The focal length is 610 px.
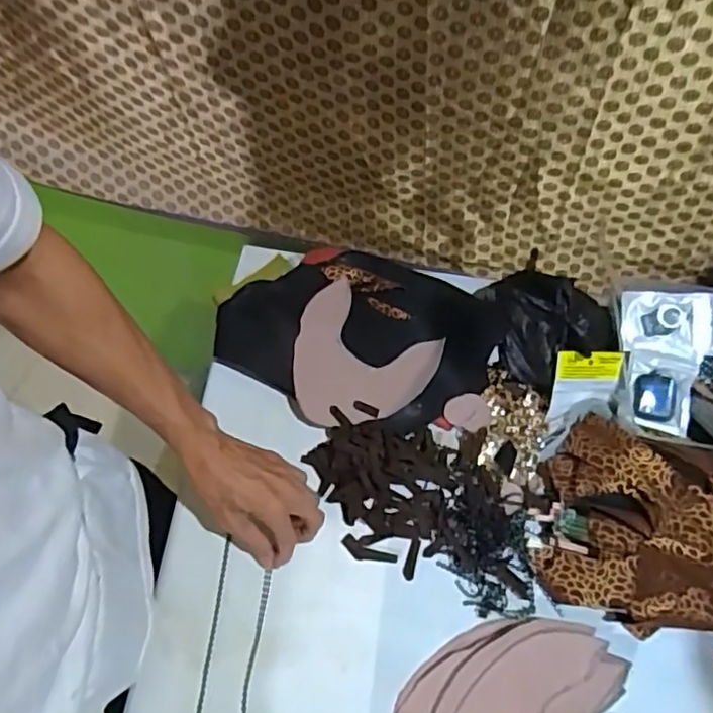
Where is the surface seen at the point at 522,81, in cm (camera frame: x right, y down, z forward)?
(17.0, -28.3, 62.3)

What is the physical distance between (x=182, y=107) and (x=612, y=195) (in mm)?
537

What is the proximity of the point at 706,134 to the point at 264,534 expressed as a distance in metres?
0.604

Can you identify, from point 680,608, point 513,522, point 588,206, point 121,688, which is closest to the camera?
point 121,688

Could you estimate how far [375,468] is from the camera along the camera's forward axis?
663 millimetres

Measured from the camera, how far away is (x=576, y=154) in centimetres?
69.2

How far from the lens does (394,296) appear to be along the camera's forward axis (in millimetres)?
758

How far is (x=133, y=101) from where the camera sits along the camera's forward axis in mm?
745

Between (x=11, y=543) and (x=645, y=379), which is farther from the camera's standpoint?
(x=645, y=379)

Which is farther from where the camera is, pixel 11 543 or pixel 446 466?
pixel 446 466

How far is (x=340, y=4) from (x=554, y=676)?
2.192 feet

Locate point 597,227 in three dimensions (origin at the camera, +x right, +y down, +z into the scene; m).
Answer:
(0.308, -0.166, 0.794)

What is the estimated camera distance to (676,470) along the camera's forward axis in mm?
629

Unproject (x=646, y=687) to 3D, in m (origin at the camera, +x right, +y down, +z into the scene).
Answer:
(0.274, 0.312, 0.616)

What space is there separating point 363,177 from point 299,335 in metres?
0.241

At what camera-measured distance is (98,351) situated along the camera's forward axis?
45.6cm

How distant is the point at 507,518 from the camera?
0.656 metres

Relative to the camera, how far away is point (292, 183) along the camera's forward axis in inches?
32.78

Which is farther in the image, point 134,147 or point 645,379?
point 134,147

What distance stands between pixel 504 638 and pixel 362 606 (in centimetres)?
13.8

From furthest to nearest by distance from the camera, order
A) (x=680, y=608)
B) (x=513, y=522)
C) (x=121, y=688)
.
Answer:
(x=513, y=522), (x=680, y=608), (x=121, y=688)

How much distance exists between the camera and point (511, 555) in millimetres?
650

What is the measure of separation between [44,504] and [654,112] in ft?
2.140
